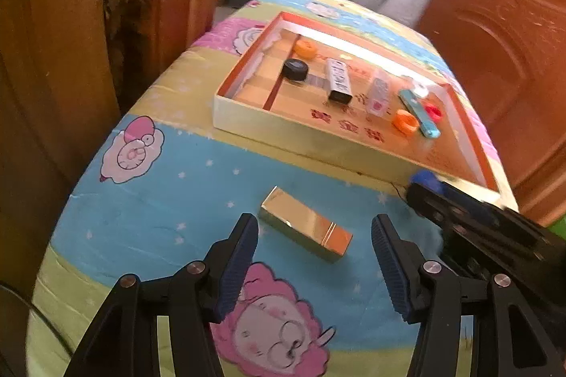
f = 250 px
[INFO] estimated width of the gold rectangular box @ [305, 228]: 0.023m.
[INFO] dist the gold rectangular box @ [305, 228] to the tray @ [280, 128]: 0.076m.
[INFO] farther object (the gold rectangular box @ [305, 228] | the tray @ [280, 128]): The tray.
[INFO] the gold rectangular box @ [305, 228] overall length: 0.060m.
